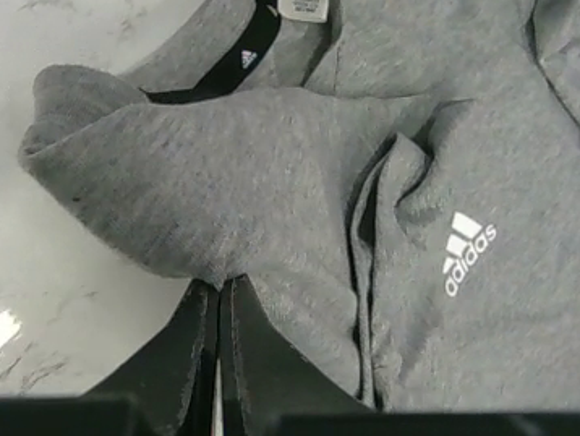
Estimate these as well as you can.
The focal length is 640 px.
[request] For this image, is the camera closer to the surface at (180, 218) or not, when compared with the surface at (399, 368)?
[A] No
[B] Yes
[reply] B
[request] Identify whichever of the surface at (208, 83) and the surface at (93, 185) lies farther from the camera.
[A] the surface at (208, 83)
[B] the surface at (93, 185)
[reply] A
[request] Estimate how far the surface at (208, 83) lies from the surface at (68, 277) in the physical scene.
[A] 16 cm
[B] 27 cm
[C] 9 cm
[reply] C
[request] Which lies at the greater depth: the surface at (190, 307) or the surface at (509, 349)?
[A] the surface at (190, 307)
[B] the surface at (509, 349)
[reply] B
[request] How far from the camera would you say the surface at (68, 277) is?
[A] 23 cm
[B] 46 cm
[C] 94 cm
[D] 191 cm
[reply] A
